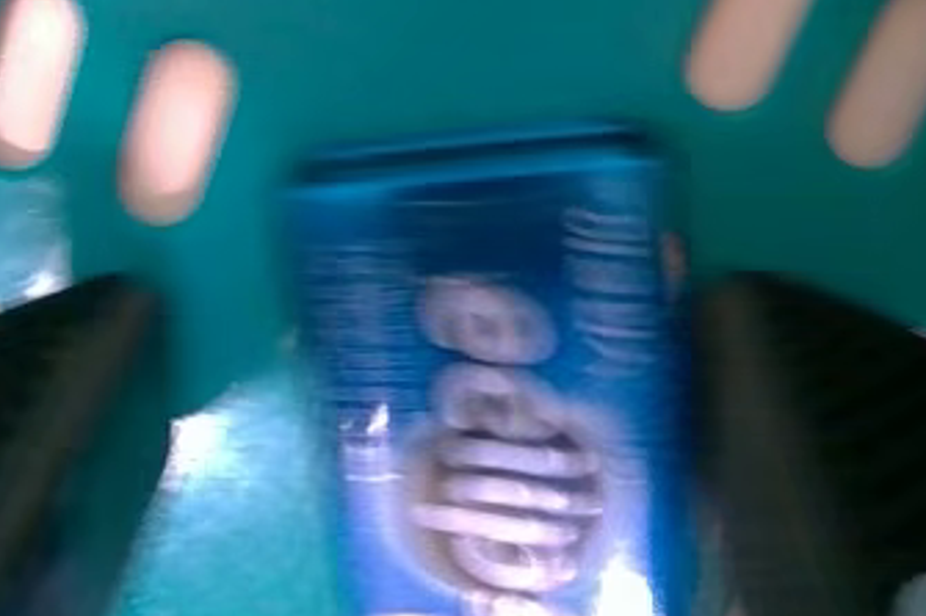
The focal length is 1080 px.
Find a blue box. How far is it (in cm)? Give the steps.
Position in the image: (501, 476)
Edge pixels: (334, 504), (683, 459)
Apparent span = sqrt((683 - 334)^2 + (504 - 459)^2) = 352 px
True span ≈ 4.0 cm
Distance from the camera = focal length * true span / apparent span = 1080 * 4.0 / 352 = 12.3 cm
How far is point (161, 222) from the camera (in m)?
0.125
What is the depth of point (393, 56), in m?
0.120
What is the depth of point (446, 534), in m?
0.122
